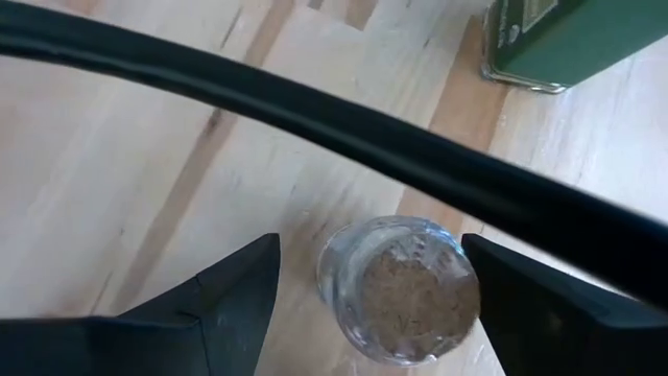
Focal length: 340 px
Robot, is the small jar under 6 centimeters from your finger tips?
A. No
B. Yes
B
